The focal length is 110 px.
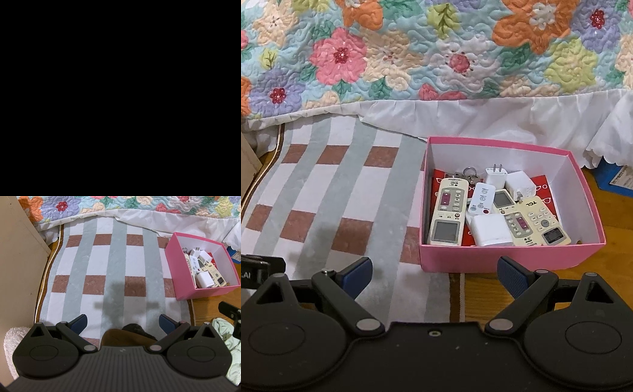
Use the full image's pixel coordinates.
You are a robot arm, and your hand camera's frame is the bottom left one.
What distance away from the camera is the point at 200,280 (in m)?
0.301

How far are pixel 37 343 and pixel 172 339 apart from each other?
0.305ft

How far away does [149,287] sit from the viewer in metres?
0.360

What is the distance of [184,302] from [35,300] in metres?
0.544

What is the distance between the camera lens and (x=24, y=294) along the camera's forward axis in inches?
11.02

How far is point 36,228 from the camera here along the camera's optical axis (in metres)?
0.322

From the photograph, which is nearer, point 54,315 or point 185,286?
point 185,286

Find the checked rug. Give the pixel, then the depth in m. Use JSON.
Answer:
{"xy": [96, 259], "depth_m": 0.400}

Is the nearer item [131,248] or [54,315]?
[54,315]

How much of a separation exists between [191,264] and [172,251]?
9.1 cm

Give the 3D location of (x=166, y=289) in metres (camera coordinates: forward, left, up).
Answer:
(0.357, -0.149, -0.001)

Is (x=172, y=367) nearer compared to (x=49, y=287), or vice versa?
(x=172, y=367)

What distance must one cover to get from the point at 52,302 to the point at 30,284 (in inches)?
4.40

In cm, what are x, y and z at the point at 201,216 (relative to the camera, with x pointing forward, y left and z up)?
(31.2, -33.9, 30.7)

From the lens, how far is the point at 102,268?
386mm

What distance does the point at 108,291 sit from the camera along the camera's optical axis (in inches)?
14.03

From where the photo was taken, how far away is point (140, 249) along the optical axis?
1.362ft

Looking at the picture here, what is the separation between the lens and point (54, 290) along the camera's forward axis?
0.361 m
